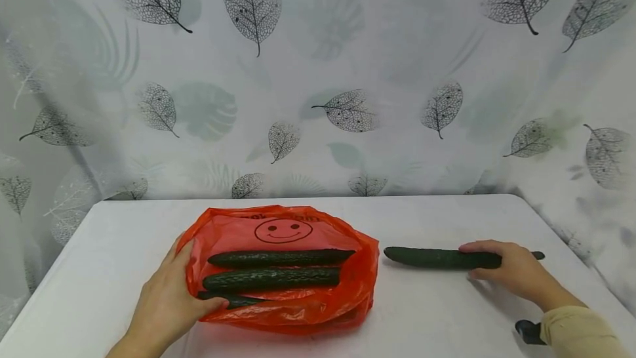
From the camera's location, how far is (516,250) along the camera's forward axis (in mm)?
523

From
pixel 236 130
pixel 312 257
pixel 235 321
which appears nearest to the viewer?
pixel 235 321

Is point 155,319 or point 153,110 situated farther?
point 153,110

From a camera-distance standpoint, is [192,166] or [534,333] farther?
[192,166]

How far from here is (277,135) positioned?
2.055ft

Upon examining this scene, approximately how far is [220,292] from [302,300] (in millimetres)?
166

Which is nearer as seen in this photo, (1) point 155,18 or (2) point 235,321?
(2) point 235,321

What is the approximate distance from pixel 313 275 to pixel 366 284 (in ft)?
0.38

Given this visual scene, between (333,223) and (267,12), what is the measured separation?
38.4 centimetres

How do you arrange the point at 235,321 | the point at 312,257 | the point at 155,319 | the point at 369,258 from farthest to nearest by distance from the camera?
the point at 312,257
the point at 369,258
the point at 235,321
the point at 155,319

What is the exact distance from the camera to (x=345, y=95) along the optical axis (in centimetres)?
61.0

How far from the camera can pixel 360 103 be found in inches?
24.49

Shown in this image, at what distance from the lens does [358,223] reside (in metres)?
0.68

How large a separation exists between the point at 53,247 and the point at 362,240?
2.064 ft

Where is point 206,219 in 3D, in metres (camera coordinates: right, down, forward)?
(-0.176, 0.071, 0.477)

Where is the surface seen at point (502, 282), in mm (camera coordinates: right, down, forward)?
(284, 177, 521)

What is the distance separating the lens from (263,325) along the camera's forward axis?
41.0cm

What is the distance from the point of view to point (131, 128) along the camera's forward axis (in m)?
0.60

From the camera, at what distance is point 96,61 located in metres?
0.50

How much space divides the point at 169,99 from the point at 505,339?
2.386 ft

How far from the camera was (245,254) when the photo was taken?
0.56 meters

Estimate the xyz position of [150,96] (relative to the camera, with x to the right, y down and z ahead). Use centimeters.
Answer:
(-32.6, -17.8, 56.9)

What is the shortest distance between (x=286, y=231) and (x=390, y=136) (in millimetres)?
314
